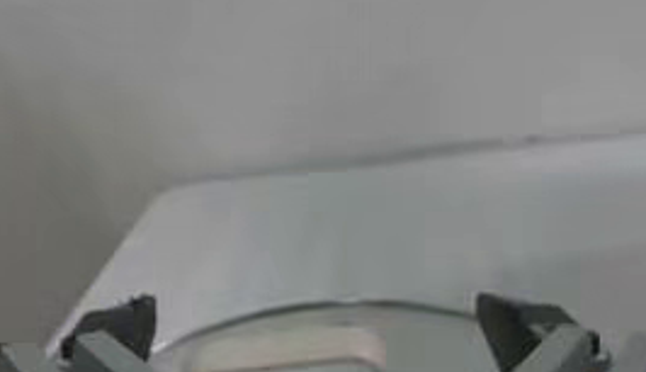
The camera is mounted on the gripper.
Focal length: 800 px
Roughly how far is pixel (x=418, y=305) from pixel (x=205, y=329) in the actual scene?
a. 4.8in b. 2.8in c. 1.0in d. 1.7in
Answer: a.
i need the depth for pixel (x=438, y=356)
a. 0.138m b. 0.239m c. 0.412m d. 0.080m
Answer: c.
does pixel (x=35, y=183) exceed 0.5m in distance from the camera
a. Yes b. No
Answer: a.
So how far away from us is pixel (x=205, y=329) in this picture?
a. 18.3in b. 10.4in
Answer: a.
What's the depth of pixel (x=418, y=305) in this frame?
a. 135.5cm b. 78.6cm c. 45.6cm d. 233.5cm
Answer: c.
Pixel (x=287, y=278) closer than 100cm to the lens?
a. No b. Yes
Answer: b.
